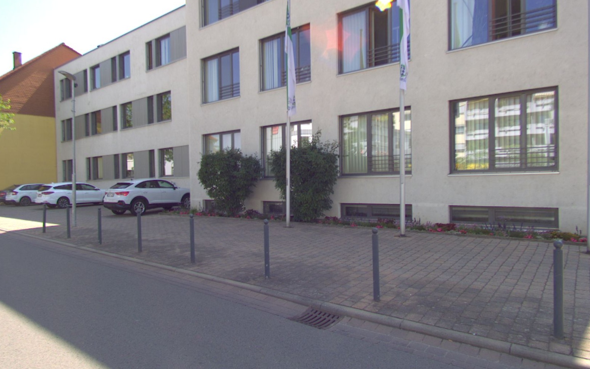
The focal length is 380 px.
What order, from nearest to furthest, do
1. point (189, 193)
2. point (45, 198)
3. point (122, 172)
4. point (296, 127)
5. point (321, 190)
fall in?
1. point (321, 190)
2. point (296, 127)
3. point (189, 193)
4. point (45, 198)
5. point (122, 172)

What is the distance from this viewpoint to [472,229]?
944 centimetres

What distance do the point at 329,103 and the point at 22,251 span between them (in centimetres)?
960

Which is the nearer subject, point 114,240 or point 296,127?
point 114,240

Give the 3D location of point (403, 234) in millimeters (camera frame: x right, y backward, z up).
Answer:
(2608, -9426, -1175)

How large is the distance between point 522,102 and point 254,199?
29.3ft

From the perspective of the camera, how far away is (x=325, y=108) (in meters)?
12.8

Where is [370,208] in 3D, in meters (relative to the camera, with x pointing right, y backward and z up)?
(2.35, -12.08, -0.73)

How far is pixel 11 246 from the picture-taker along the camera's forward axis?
352 inches

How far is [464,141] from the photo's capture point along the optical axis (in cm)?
1085

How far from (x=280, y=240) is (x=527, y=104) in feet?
22.5

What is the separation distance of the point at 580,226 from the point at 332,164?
5947mm

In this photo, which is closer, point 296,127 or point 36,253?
point 36,253

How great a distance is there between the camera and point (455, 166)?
10643 mm

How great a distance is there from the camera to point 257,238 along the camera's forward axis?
9647mm

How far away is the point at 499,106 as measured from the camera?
411 inches

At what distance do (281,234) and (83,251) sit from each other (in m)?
4.87

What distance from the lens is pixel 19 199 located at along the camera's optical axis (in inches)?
914

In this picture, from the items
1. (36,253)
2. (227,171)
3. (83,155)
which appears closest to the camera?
(36,253)

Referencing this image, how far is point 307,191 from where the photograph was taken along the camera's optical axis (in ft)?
38.0

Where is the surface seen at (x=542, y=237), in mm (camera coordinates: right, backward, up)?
(5227, -8524, -1101)

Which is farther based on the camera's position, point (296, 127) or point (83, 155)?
point (83, 155)

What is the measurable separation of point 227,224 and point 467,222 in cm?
712
